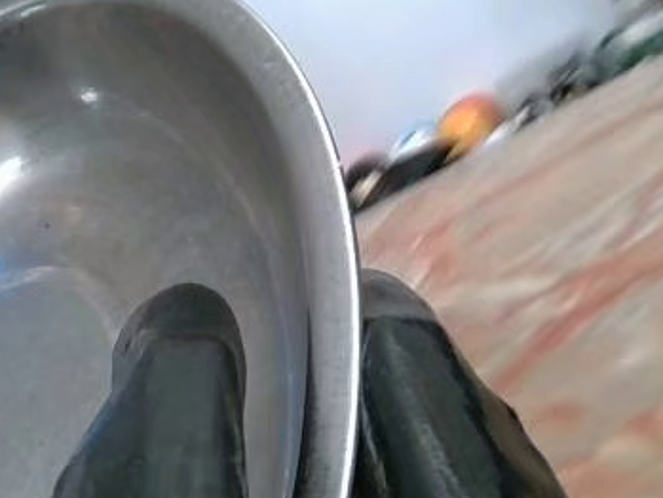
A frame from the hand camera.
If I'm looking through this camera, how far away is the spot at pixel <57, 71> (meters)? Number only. 0.156
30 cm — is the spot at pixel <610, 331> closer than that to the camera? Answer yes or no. no
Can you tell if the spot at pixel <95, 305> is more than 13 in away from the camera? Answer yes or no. no
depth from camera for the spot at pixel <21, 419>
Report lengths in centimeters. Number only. 14.3
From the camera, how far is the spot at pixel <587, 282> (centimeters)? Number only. 51.2
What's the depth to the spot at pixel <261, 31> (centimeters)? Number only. 11.0
